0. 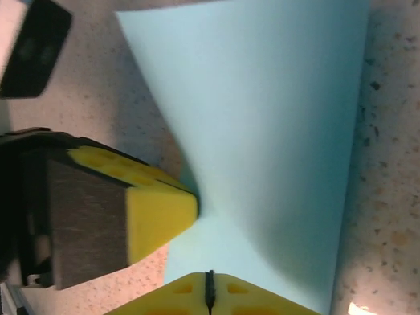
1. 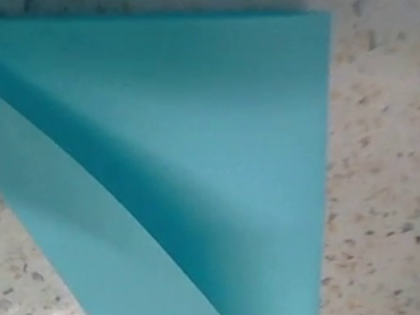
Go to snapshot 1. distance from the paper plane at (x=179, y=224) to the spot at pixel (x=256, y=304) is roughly 1.2 in
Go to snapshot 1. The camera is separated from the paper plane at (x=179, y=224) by 5.6 in.
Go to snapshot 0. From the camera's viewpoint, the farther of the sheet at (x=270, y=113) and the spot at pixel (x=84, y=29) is the spot at pixel (x=84, y=29).
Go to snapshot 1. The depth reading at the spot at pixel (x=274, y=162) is 5.7 in.
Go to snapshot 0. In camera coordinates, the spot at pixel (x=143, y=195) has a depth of 5.1 in.
